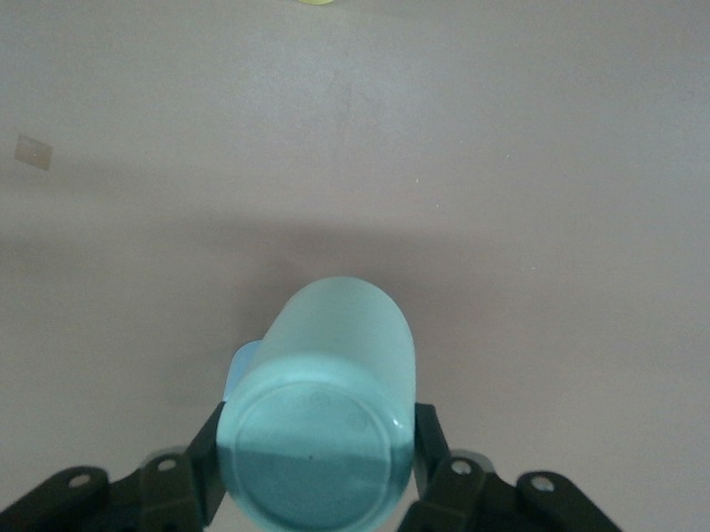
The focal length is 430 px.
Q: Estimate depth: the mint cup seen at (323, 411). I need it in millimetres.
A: Roughly 115 millimetres.
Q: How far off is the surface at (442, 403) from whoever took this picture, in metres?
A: Roughly 0.484 metres.
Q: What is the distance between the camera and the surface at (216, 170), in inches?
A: Roughly 15.8 inches.
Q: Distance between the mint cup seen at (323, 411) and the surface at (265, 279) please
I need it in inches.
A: Roughly 13.0 inches.
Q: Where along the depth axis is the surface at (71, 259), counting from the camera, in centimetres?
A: Roughly 41.6 centimetres.
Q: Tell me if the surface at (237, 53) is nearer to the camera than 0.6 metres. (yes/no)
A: Yes.
